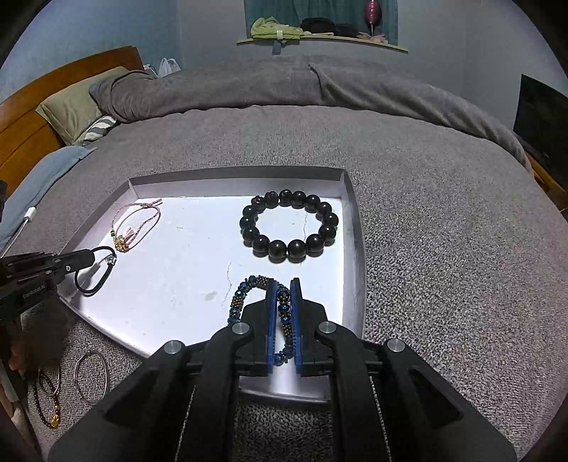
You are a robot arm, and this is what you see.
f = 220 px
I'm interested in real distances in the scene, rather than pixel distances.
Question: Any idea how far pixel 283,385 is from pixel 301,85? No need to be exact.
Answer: 65 centimetres or so.

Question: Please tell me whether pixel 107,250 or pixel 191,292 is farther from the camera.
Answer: Pixel 107,250, it's more distant.

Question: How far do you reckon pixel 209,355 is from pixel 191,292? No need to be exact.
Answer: Around 10 centimetres.

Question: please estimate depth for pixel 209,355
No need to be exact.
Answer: 6 centimetres from the camera.

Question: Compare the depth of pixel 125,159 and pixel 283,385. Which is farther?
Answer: Pixel 125,159, I'd say.

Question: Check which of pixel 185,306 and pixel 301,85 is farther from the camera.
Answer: Looks like pixel 301,85.

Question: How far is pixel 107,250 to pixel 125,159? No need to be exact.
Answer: roughly 33 centimetres

